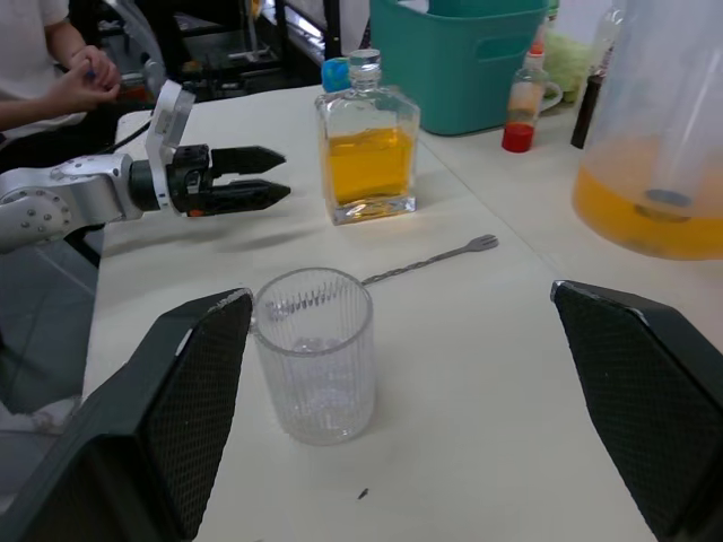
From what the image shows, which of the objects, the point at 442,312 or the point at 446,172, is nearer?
the point at 442,312

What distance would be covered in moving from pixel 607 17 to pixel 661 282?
0.370 meters

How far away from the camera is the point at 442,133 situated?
0.600 meters

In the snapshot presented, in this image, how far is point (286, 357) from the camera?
22.4 centimetres

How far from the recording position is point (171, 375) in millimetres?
64

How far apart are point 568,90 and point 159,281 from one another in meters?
0.618

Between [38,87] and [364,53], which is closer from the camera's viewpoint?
[364,53]

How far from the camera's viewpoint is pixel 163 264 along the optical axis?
0.416 metres

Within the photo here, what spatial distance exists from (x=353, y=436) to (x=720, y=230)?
1.225 ft

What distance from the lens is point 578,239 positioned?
0.440 m

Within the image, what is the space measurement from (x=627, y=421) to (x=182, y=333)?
7.7 centimetres

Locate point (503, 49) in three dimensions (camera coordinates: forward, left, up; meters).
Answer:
(0.540, -0.176, 0.269)

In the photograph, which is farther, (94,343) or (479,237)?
(479,237)

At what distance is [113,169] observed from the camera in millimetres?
387

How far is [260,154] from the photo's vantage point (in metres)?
0.463

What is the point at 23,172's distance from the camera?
1.256 ft

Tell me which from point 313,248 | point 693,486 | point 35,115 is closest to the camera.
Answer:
point 693,486

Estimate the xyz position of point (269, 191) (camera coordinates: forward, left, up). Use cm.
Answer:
(40.7, 8.3, 7.0)

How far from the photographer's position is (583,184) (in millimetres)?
460

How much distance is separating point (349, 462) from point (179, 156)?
0.299 m

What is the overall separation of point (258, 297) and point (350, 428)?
102 mm

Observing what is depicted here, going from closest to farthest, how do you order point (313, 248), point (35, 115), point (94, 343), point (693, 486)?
point (693, 486) < point (94, 343) < point (313, 248) < point (35, 115)

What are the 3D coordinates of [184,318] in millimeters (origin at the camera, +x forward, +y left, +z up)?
(76, 30, -9)
